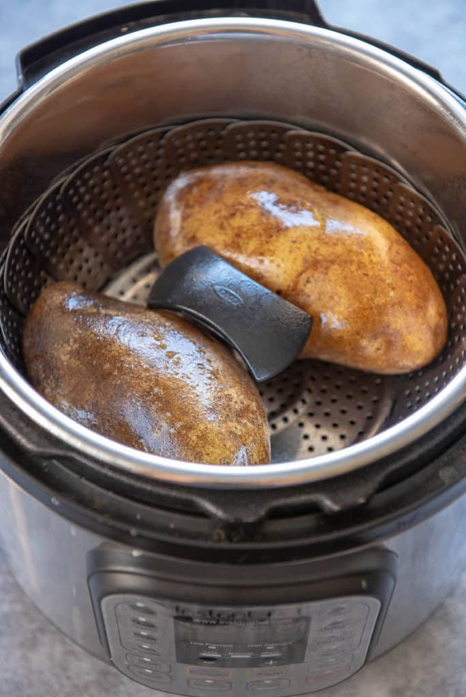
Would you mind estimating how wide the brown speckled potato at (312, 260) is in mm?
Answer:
Just about 86 mm.
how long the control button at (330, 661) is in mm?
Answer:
That's around 23 mm.
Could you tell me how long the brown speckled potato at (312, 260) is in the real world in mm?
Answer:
About 166 mm, I think.
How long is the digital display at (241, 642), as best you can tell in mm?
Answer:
Maybe 60 mm.
